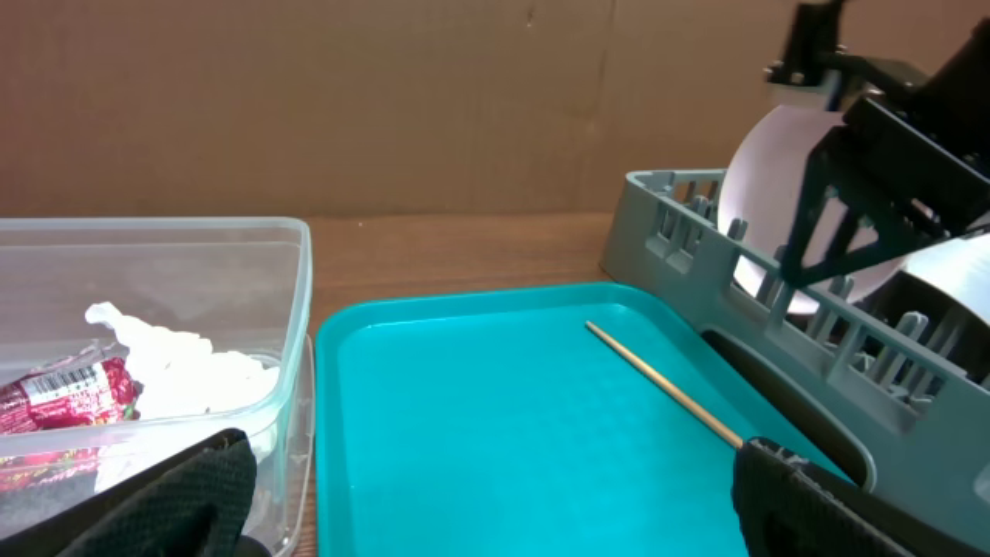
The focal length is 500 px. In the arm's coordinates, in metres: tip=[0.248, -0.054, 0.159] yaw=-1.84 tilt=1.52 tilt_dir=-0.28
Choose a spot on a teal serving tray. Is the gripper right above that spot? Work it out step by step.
Teal serving tray: pixel (506, 447)
Spot straight below the gripper: below the image
Error right in the image ≈ 0.025 m
Error up in the image ≈ 0.154 m
Image right, in the arm's axes = (cos(yaw), sin(yaw)) = (cos(-1.84), sin(-1.84)) = (-0.266, -0.964)
Image up, in the arm's axes = (-sin(yaw), cos(yaw)) = (0.964, -0.266)
Move = error right × image right + error up × image up = 0.025 × (-0.266, -0.964) + 0.154 × (0.964, -0.266) = (0.142, -0.065) m
Target = tip + move = (0.248, -0.054) + (0.142, -0.065) = (0.390, -0.119) m
Length of the move = √(0.142² + (-0.065)²) = 0.156 m
Lined up (within 0.02 m)? 0.156 ≥ 0.02, so no
